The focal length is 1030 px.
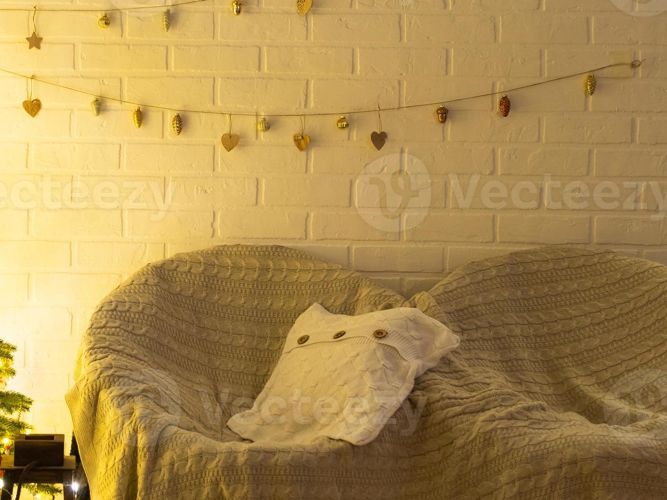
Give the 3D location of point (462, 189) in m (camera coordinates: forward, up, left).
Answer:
(2.95, 0.17, -0.36)

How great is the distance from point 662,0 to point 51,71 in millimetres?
1710

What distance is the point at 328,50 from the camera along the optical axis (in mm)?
2879

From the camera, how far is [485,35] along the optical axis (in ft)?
9.60

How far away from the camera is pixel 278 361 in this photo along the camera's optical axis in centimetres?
259

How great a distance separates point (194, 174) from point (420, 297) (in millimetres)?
709

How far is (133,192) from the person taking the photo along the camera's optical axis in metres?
2.84

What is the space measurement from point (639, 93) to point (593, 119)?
0.47 ft

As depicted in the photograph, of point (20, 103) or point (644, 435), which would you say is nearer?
point (644, 435)

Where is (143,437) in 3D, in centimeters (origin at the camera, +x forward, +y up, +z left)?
(211, -39, 39)

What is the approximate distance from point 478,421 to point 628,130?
111 centimetres

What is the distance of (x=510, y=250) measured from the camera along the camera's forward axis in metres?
2.98

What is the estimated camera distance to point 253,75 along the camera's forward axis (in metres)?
2.86

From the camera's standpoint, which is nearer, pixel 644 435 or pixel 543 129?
pixel 644 435

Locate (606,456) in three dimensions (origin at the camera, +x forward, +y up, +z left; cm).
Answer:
(220, -42, -55)

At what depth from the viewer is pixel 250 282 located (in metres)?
2.74

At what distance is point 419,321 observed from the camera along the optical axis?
8.19 feet

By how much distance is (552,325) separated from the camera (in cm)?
275

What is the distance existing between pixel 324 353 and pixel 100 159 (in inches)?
34.6

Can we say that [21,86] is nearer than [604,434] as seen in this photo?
No

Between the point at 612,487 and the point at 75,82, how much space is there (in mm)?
1706
